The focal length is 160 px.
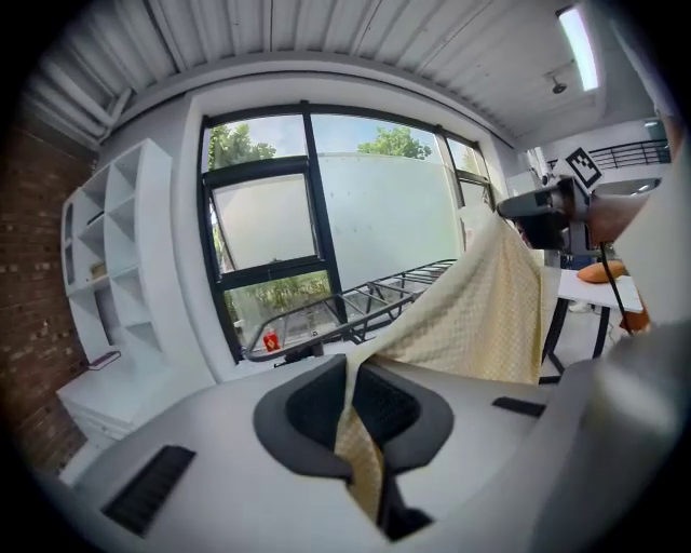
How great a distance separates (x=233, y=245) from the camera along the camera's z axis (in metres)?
1.174

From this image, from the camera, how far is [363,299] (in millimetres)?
1449

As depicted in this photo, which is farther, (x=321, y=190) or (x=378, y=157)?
(x=378, y=157)

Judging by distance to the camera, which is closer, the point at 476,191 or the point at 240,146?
the point at 240,146

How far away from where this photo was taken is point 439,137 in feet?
4.932

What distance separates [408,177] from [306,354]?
6.157 feet

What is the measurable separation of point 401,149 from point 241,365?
248.0cm

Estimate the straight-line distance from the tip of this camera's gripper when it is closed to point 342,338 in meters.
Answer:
1.295

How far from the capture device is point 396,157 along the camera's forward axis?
1.414m

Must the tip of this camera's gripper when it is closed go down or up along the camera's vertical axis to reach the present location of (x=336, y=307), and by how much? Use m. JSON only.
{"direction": "down", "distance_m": 0.197}

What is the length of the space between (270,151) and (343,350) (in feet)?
5.647

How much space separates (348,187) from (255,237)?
891mm

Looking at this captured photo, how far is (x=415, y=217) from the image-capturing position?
1.523 metres

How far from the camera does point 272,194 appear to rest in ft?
3.909

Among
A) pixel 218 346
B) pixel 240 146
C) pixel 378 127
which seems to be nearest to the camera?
pixel 218 346

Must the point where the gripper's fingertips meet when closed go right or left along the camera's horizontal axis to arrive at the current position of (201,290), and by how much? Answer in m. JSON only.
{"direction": "left", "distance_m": 0.941}

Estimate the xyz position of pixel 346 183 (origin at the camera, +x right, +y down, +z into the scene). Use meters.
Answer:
(0.004, -0.806, 1.301)

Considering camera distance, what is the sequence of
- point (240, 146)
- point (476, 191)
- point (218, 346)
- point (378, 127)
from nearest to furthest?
point (218, 346), point (240, 146), point (378, 127), point (476, 191)

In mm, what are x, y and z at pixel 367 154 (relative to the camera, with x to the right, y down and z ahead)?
(210, -1148, 1330)

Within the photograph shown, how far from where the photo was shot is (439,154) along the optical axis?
1.582 m

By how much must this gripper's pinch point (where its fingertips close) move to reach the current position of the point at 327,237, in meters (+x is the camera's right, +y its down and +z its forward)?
(-0.142, -0.344, 1.089)

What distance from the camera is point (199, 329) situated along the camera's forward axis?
2.399ft

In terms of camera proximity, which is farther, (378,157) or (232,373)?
(378,157)

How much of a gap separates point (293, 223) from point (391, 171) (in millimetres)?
1074

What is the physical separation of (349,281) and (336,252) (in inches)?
10.74

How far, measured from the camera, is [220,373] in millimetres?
807

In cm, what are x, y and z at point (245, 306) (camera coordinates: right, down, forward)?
(-81.2, 24.9, 118.9)
